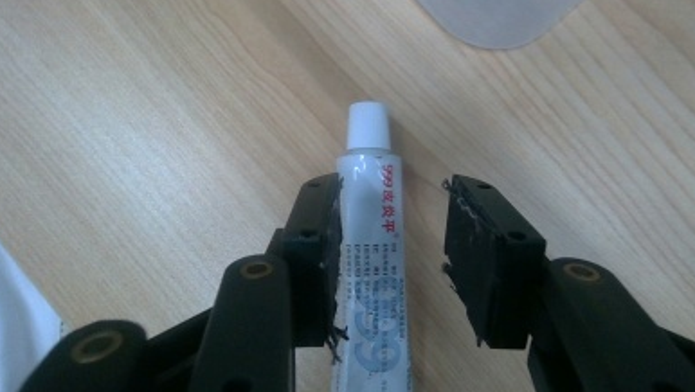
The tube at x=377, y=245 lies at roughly 11 centimeters from the camera.
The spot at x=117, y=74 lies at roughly 15 centimeters from the camera.
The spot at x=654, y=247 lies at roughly 14 centimeters from the camera.
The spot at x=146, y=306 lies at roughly 14 centimeters from the camera.
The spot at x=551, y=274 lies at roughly 7 centimeters from the camera.
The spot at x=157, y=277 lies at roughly 14 centimeters from the camera.
